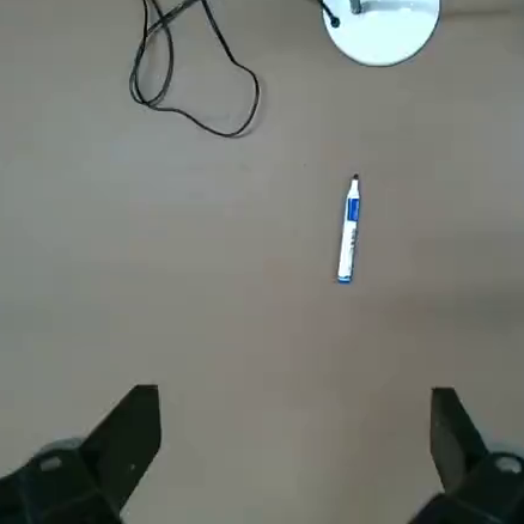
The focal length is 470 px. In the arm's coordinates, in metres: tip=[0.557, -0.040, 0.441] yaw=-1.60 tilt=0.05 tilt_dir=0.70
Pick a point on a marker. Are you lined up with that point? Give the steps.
Marker: at (353, 195)
Spot straight below the gripper: (333, 252)
Offset right in the picture ≈ 0.025 m
Offset up in the picture ≈ 0.072 m
Picture right, in the arm's axes = (cos(yaw), sin(yaw)) = (cos(-1.60), sin(-1.60)) = (-0.029, -1.000)
Picture up, in the arm's axes = (-sin(yaw), cos(yaw)) = (1.000, -0.029)
Move = offset right * picture right + offset up * picture up = 0.025 * (-0.029, -1.000) + 0.072 * (1.000, -0.029) = (0.071, -0.027) m
Goal = tip + move = (0.557, -0.040) + (0.071, -0.027) = (0.628, -0.067) m
Length of the move = sqrt(0.071^2 + (-0.027)^2) = 0.076 m
Lined up (within 0.02 m)? 0.076 >= 0.02, so no
